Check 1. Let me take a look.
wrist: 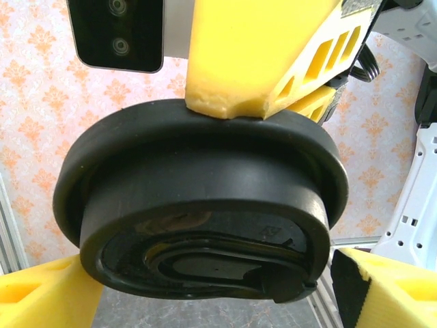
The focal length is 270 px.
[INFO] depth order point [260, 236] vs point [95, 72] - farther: Point [95, 72]
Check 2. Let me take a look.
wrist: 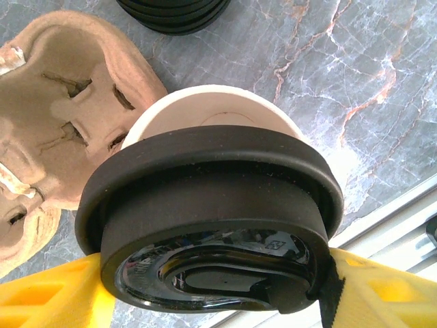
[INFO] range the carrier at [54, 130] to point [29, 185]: 0.042 m
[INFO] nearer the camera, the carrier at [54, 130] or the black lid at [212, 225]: The black lid
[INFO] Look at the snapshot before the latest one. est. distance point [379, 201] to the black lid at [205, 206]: 0.723 m
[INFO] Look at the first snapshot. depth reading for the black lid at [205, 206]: 0.055 m
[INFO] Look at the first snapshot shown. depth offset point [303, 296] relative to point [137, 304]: -0.430 m
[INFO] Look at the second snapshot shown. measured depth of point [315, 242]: 0.076 m
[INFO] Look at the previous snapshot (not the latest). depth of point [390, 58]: 0.564 m
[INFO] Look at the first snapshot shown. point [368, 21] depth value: 0.081 m
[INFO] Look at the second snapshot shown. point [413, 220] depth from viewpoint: 0.227 m
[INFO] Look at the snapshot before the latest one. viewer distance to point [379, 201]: 0.649 m
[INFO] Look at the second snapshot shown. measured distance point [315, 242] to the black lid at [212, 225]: 0.032 m
